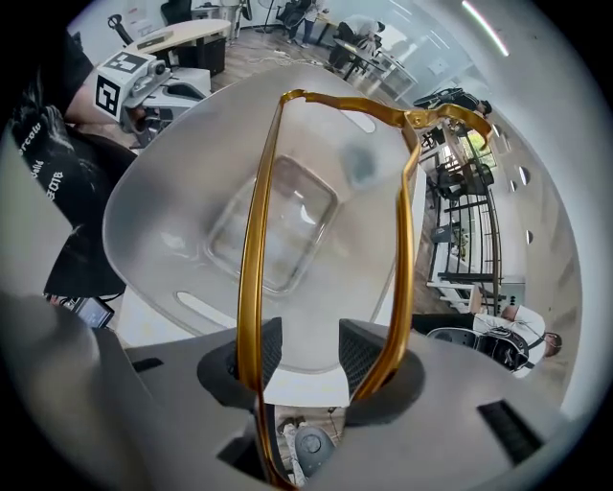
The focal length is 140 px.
Q1. Please tell me the depth of the spot at (203, 153) as seen from the camera. (Unit: cm)
A1. ~28.6 centimeters

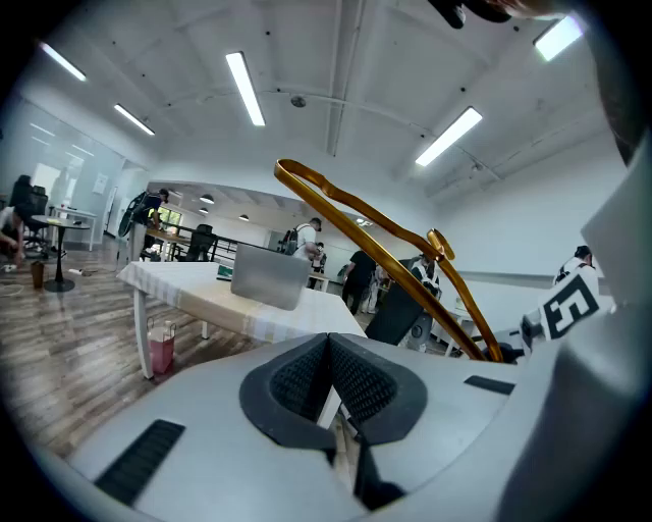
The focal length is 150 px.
Q2. Please tell me the depth of the spot at (269, 195) as seen from the camera. (Unit: cm)
A2. ~374.8 centimeters

